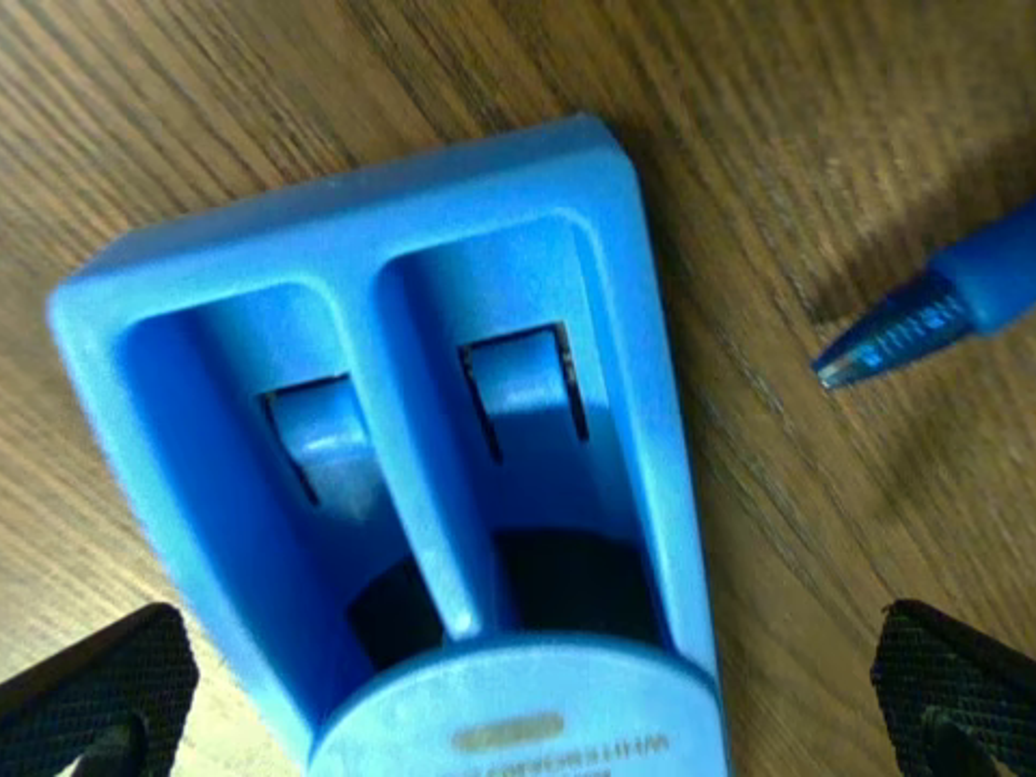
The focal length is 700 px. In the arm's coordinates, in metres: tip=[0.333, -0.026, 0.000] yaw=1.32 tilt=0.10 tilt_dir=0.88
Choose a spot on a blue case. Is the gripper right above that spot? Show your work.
Blue case: pixel (365, 359)
Going straight down, the gripper lands at: (536, 638)
Error right in the picture ≈ -0.017 m
Error up in the picture ≈ 0.048 m
Picture right, in the arm's axes = (cos(yaw), sin(yaw)) = (cos(1.32), sin(1.32)) = (0.248, 0.969)
Picture up, in the arm's axes = (-sin(yaw), cos(yaw)) = (-0.969, 0.248)
Move = error right × picture right + error up × picture up = -0.017 × (0.248, 0.969) + 0.048 × (-0.969, 0.248) = (-0.051, -0.005) m
Target = tip + move = (0.333, -0.026) + (-0.051, -0.005) = (0.282, -0.031) m
Length of the move = √((-0.051)² + (-0.005)²) = 0.051 m
Lined up (within 0.02 m)? 0.051 ≥ 0.02, so no
